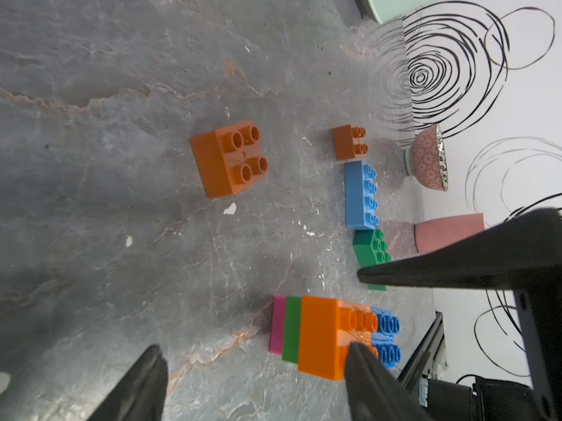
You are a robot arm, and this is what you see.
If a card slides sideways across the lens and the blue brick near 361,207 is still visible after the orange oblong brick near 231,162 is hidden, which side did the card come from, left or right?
left
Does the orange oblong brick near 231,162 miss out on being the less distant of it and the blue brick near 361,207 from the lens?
no
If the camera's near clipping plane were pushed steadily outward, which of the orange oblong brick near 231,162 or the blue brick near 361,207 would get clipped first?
the orange oblong brick
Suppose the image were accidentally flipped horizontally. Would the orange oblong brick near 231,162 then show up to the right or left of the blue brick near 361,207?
right
